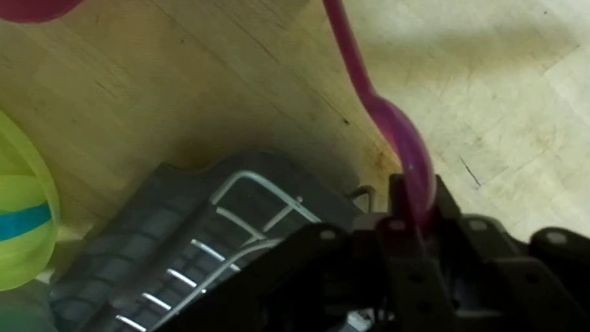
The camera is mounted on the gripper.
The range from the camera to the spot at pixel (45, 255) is 14 inches.
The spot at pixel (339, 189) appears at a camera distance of 12 inches.
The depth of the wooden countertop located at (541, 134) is 10 inches.
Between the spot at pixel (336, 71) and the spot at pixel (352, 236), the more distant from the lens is the spot at pixel (336, 71).
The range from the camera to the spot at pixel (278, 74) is 11 inches.
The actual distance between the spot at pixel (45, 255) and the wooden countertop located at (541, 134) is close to 13 inches.
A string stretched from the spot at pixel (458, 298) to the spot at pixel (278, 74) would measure 7 inches.
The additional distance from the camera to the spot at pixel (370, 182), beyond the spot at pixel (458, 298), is 7 inches.
